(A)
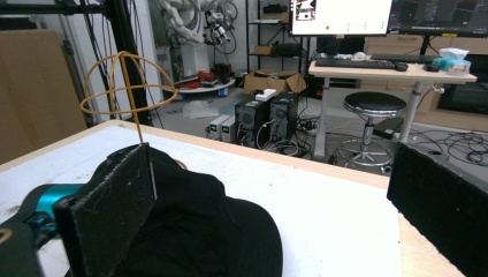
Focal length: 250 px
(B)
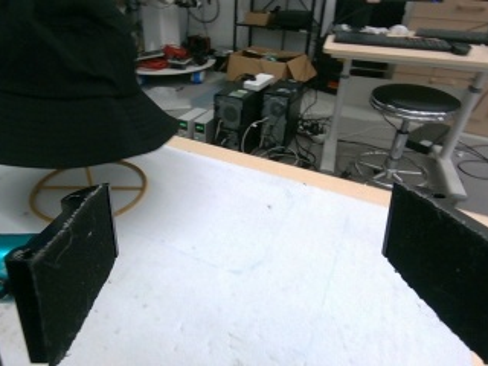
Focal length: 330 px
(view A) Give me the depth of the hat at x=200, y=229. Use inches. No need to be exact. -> 9
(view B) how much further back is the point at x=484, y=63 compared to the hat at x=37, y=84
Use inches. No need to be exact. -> 37
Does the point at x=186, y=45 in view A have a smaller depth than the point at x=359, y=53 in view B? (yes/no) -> no
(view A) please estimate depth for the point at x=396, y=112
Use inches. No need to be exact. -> 52
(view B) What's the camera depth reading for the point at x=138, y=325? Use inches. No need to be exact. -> 11
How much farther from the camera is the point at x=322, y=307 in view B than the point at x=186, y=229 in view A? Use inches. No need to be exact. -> 3
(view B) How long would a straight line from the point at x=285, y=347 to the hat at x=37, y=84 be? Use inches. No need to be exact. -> 13
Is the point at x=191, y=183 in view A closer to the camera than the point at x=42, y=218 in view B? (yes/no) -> yes
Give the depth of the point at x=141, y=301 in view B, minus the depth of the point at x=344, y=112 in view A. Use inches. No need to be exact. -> -90
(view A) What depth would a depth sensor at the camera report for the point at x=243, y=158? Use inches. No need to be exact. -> 23
